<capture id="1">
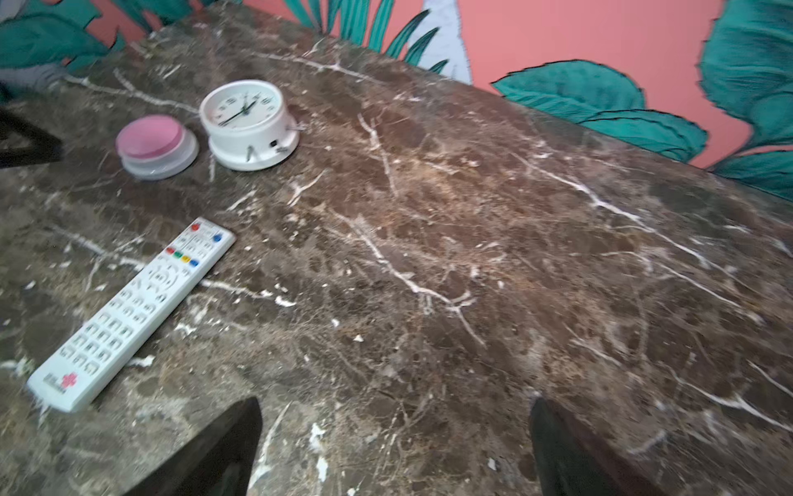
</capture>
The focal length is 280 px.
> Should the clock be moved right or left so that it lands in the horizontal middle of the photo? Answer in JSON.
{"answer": "right"}
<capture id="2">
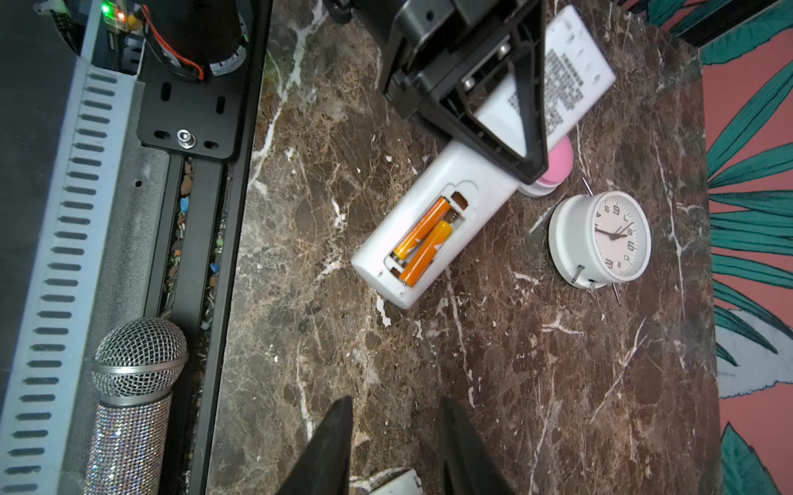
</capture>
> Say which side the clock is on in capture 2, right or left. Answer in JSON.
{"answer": "right"}
